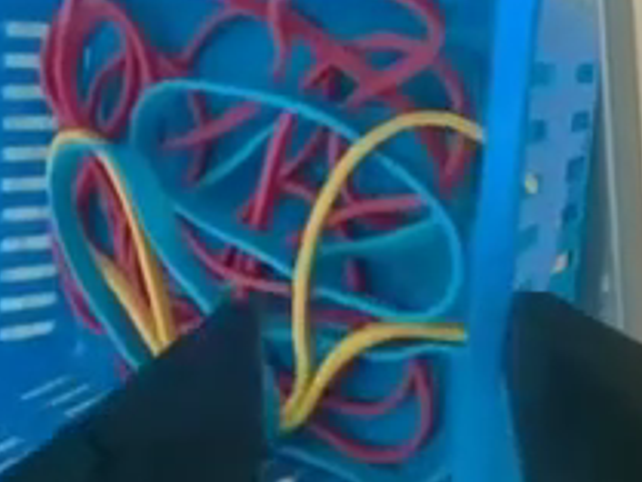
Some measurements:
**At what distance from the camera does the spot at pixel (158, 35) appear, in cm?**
That's 18.9 cm.

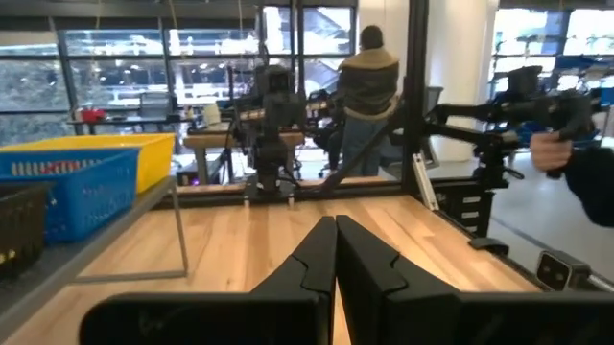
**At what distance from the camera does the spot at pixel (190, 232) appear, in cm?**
That's 61.6 cm.

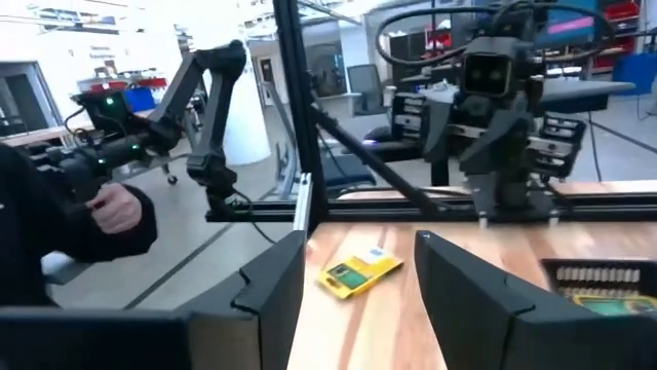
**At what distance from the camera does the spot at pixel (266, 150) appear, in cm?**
That's 438.9 cm.

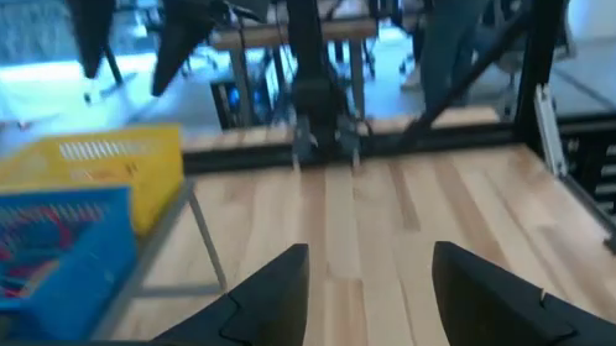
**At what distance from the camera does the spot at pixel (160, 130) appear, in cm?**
That's 39.6 cm.

